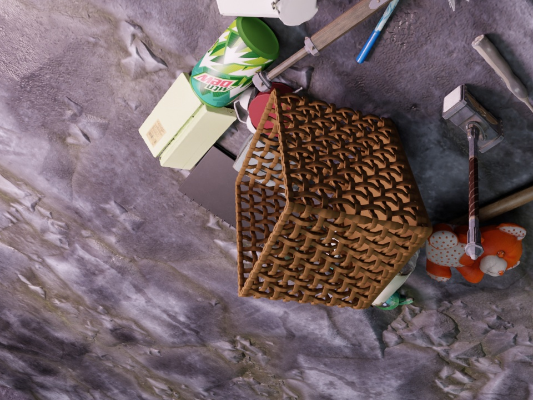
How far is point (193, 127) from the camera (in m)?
0.906
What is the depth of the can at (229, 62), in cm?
80.5
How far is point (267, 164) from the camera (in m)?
0.927
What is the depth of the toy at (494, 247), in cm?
92.3
